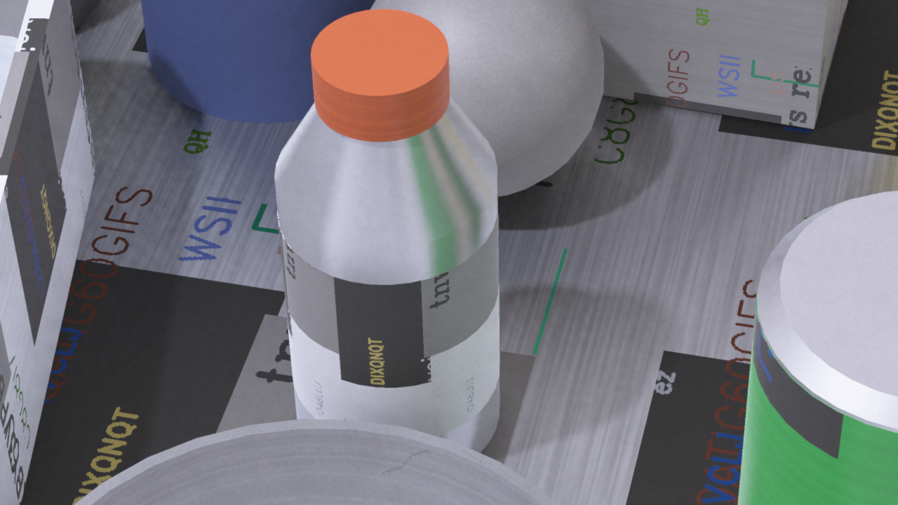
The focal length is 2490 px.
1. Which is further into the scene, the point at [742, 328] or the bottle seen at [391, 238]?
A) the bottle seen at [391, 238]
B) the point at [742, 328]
B
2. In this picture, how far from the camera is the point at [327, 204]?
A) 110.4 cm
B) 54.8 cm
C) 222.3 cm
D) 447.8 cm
B
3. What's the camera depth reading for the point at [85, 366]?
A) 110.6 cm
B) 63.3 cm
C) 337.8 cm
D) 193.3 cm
B
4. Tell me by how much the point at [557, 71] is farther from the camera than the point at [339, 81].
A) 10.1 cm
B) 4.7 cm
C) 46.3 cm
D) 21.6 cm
A
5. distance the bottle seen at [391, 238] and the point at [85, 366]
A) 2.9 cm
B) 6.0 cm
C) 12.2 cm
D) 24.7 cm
C
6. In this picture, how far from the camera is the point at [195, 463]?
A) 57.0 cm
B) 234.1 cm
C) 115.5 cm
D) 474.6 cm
A
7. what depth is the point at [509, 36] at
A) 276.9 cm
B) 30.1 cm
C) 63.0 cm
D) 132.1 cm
C
